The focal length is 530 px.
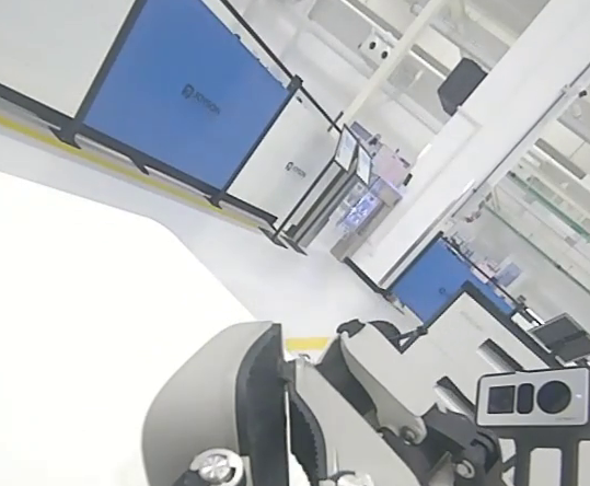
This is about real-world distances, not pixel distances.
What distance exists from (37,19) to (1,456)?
2306 millimetres

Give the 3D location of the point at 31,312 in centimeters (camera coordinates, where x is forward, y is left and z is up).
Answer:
(36.5, 19.6, -5.1)

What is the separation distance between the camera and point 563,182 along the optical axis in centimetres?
506.6

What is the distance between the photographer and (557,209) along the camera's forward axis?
4994mm

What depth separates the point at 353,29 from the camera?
5.184 m

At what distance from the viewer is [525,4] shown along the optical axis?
15.222ft

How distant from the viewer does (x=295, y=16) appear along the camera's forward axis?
5.266 metres

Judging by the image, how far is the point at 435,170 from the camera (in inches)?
128.02

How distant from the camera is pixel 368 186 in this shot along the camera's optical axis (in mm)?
4126

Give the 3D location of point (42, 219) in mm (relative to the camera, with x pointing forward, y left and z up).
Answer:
(489, 242, 21)

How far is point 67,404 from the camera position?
0.309 meters

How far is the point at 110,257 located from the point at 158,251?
0.345 feet

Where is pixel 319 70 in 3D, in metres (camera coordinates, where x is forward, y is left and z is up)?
(5.165, -0.221, 1.559)

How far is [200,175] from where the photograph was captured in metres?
3.311
